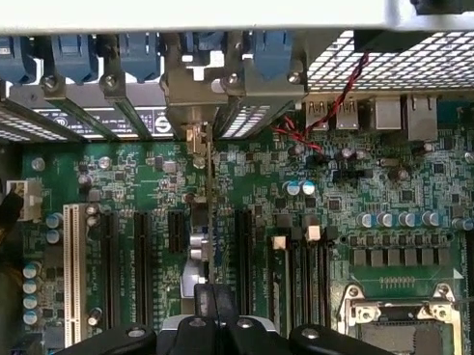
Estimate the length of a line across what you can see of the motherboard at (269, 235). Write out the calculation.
Actual size ~ 27.8 cm
Opposite edges: (22, 229), (473, 241)
Size in pixels = sqrt((473 - 22)**2 + (241 - 229)**2) = 451 px
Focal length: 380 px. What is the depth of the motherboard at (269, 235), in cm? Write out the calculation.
Distance from the camera = focal length * actual size / size in pixels = 380 * 27.8 / 451 = 23.4 cm
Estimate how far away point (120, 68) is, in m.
0.124
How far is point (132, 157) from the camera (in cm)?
23.6
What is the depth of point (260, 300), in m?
0.231
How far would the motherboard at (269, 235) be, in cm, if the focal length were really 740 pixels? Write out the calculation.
Distance from the camera = focal length * actual size / size in pixels = 740 * 27.8 / 451 = 45.6 cm
